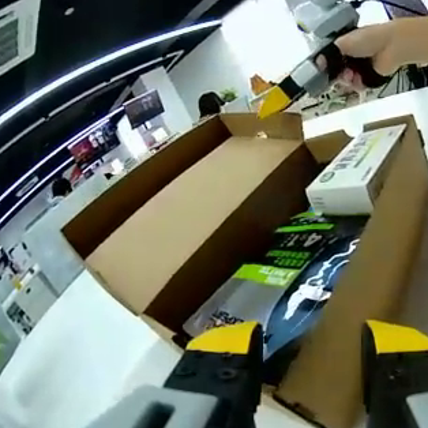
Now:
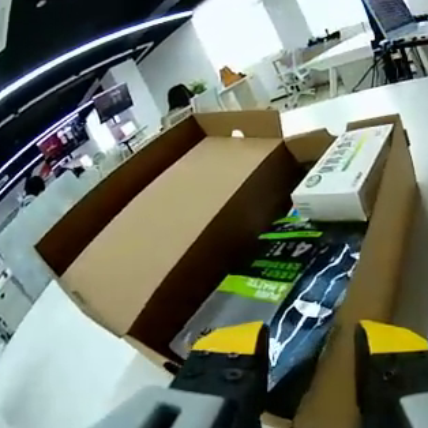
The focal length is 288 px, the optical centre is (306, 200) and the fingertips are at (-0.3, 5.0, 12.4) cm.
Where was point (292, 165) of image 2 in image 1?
[311, 165]
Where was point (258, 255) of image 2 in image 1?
[273, 246]
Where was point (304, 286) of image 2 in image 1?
[311, 273]
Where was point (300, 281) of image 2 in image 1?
[307, 268]
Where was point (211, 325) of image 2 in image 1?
[223, 308]
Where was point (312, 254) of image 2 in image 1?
[322, 244]
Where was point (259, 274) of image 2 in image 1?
[272, 263]
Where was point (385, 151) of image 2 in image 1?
[395, 149]
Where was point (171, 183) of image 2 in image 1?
[193, 179]
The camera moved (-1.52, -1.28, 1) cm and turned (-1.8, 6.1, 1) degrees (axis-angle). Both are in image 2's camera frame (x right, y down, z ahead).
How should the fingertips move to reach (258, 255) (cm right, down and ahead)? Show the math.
Match in image 1: (273, 246)
Lens distortion: small
With the camera's turn undone = (273, 246) rotated by (1.8, -6.1, -1) degrees = (242, 238)
Disparity in y = 238 − 255 = -17 px
Pixels from centre = 238 − 200 = 38 px
Depth = (focal length × move down − pixels from centre × move ahead) / disparity = (288 × (-1.28) − 38 × 1) / (-17) = (-368.64 − 38) / (-17) = -406.64 / (-17) = 23.9 cm
Right of the camera ≈ -4.1 cm
Down from the camera ≈ 4.7 cm
From the fingertips = (right, down, depth) − fingertips = (-4.1, 4.7, 23.9) − (-0.3, 5.0, 12.4) = (-3.8, -0.3, 11.5) cm
Between the fingers? no
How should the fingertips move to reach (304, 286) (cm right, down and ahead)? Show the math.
Match in image 1: (311, 273)
Lens distortion: small
With the camera's turn undone = (311, 273) rotated by (1.8, -6.1, -1) degrees = (282, 264)
Disparity in x = 282 − 304 = -22 px
Pixels from centre = 282 − 306 = -24 px
Depth = (focal length × move right − pixels from centre × move ahead) / disparity = (288 × (-1.52) − (-24) × 1) / (-22) = (-437.76 − (-24)) / (-22) = -413.76 / (-22) = 18.8 cm
Right of the camera ≈ -0.1 cm
Down from the camera ≈ 5.9 cm
From the fingertips = (right, down, depth) − fingertips = (-0.1, 5.9, 18.8) − (-0.3, 5.0, 12.4) = (0.2, 0.9, 6.4) cm
Between the fingers? no
